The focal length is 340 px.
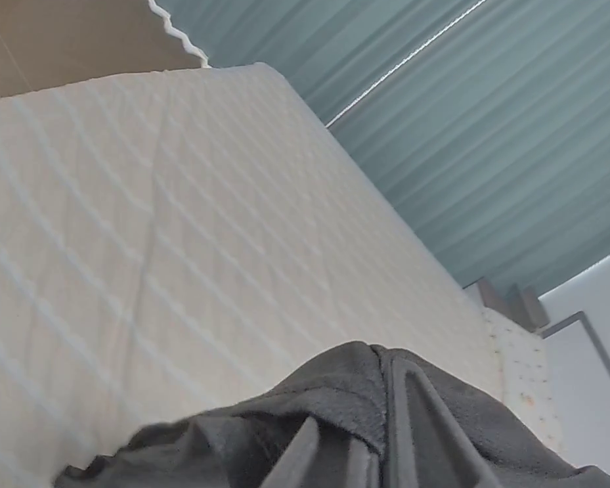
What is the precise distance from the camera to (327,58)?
154.9 cm

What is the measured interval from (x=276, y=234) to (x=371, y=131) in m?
1.124

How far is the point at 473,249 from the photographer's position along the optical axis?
186.0 cm

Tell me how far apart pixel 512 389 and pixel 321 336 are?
39.70 inches

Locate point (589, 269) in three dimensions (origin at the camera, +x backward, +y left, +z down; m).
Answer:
(-1.653, -1.727, 0.224)

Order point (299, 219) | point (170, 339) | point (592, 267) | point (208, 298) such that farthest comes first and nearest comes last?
point (592, 267)
point (299, 219)
point (208, 298)
point (170, 339)

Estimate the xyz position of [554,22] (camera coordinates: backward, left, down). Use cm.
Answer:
(-110.3, -114.6, -103.2)

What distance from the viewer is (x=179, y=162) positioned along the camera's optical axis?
0.672m

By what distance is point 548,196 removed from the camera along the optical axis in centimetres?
155.7

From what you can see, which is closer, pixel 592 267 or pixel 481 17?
pixel 481 17

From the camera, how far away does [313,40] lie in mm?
1525

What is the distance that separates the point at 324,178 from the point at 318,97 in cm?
75.5

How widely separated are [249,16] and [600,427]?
2592mm

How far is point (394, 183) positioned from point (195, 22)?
1.448 meters

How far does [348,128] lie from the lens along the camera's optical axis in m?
1.701

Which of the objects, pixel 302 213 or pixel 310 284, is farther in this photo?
pixel 302 213

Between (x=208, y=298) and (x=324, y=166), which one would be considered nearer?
(x=208, y=298)

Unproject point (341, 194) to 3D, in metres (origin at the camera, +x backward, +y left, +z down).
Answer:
(-1.165, -0.122, -0.168)

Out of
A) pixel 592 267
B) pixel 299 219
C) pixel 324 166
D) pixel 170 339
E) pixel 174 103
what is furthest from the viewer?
pixel 592 267

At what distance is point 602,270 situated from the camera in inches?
61.72

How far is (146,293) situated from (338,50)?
4.903ft

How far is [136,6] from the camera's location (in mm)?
1551

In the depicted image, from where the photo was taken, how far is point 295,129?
1177mm
